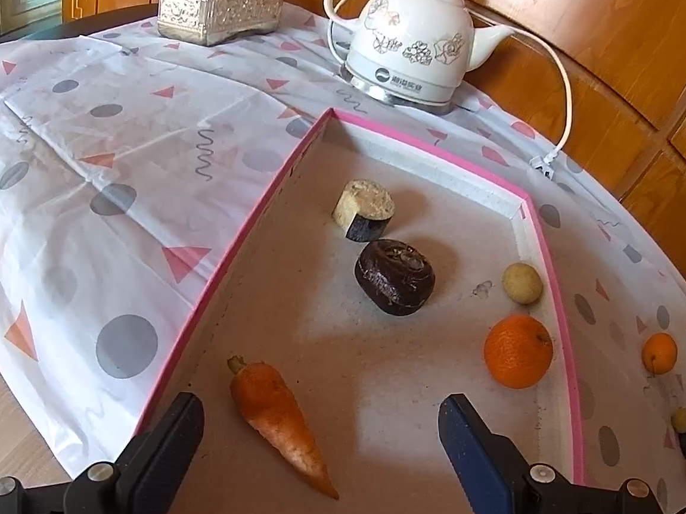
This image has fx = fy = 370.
Question: To grab the carrot at pixel (268, 405) from the side while staying clear of the orange at pixel (517, 351), approach from its left or right side, camera's view?
A) left
B) right
Answer: A

Question: Suppose the orange at pixel (517, 351) gets towed away from the carrot at pixel (268, 405). Which side of the orange at pixel (517, 351) is at the front, right or left?
A) right
B) left
Answer: A

Question: If the gripper ignored the item closer to the image's top edge, which of the small yellow fruit at pixel (523, 287) or the carrot at pixel (268, 405) would it pick?
A) the small yellow fruit
B) the carrot
Answer: B

Question: Which statement about distance from the camera is true: the carrot at pixel (268, 405) is nearer or the small yellow fruit at pixel (523, 287) is nearer?
A) the carrot is nearer
B) the small yellow fruit is nearer
Answer: A

Question: After turning the picture upside down, would the carrot at pixel (268, 405) end up nearer the bottom edge than the small yellow fruit at pixel (523, 287)?
A) no
B) yes
Answer: A

Question: To touch the carrot at pixel (268, 405), would the camera have to travel farther than the small yellow fruit at pixel (523, 287) is from it?
A) no
B) yes
Answer: A

